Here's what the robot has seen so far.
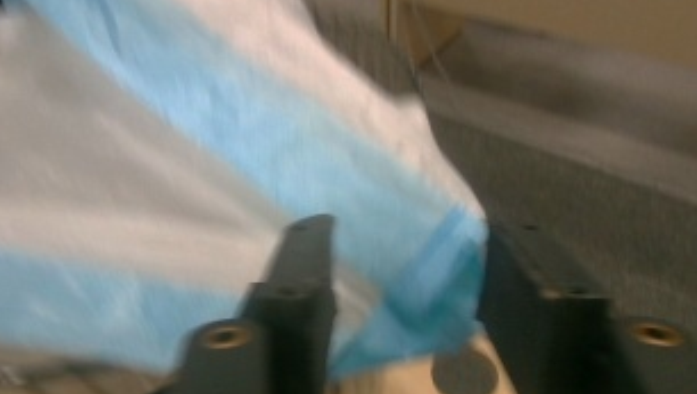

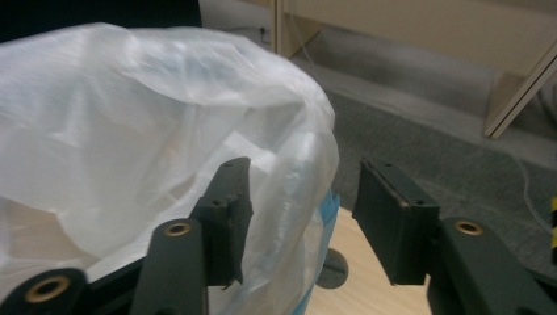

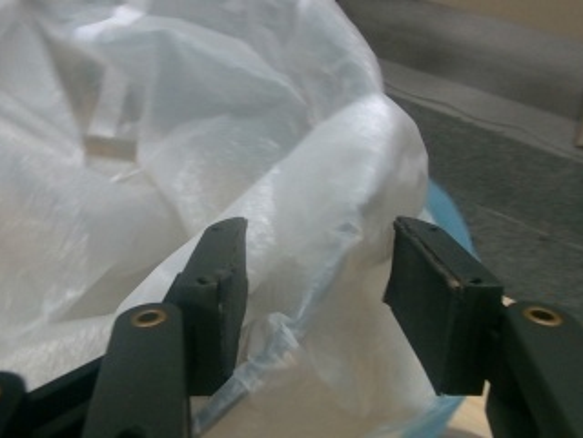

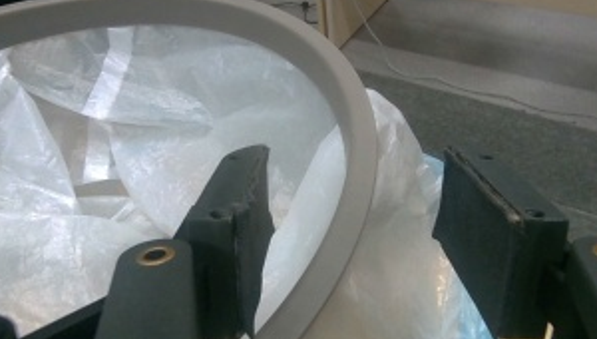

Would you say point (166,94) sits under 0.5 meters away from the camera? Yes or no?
Yes
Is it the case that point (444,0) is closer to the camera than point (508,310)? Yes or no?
No
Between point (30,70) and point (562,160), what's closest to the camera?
Point (30,70)
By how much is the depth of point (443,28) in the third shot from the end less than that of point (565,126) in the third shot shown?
0.25 meters
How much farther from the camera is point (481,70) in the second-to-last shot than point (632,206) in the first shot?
0.27 meters
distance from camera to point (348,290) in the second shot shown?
About 0.32 meters
